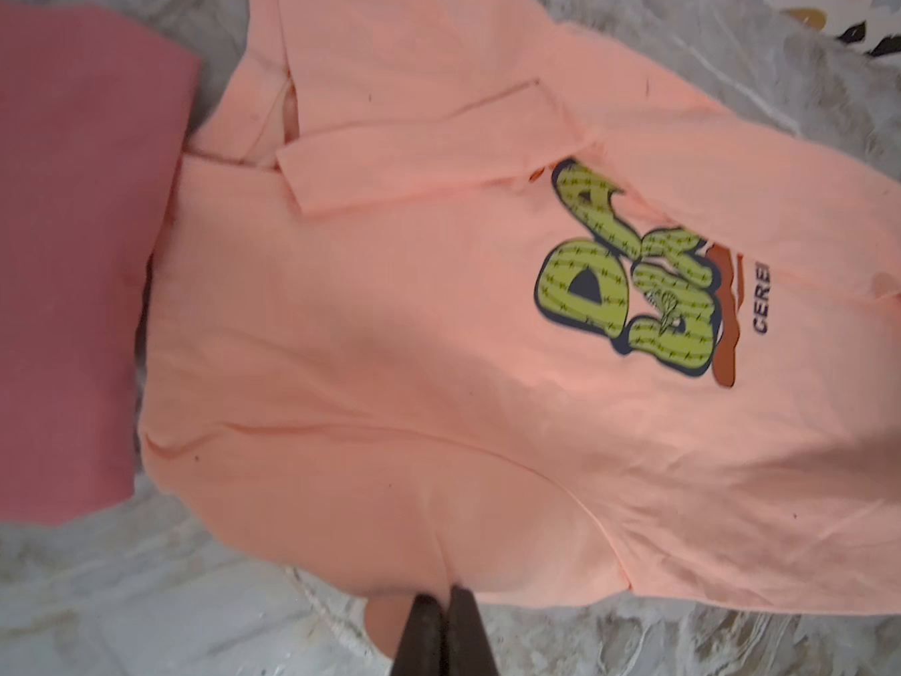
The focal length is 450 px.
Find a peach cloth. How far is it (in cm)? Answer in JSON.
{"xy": [349, 201], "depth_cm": 26.9}
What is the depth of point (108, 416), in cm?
19.9
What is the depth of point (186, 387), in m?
0.224
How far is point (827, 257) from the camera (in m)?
0.389
